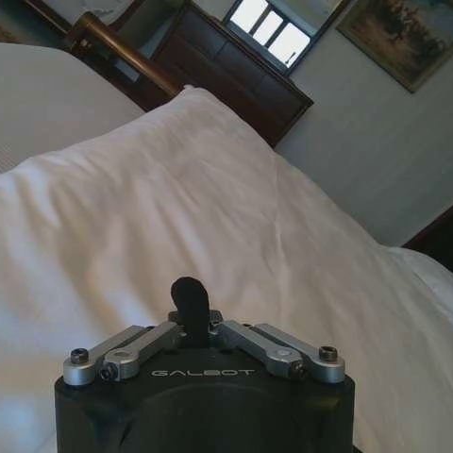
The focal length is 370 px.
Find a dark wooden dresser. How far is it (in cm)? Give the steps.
Position in the image: (200, 52)
Opposite edges: (170, 28), (291, 126)
Apparent size = sqrt((291 - 170)**2 + (126 - 28)**2) = 156 px
Physical size ~ 113.3 cm
Distance = focal length * physical size / apparent size = 370 * 113.3 / 156 = 268.7 cm
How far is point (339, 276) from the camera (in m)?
0.65
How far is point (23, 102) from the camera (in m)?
0.81
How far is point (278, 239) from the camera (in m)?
0.57
